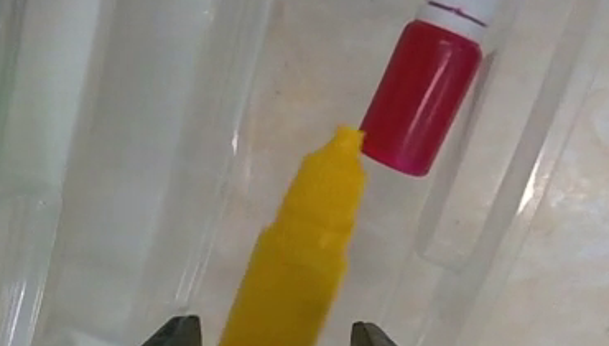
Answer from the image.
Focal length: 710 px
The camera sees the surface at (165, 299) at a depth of 29.1cm.
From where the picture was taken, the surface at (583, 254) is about 26.0cm away.
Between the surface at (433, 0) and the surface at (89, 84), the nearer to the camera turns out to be the surface at (433, 0).
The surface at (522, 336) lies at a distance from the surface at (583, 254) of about 3.8cm.
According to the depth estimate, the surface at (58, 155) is 29.1cm from the camera.
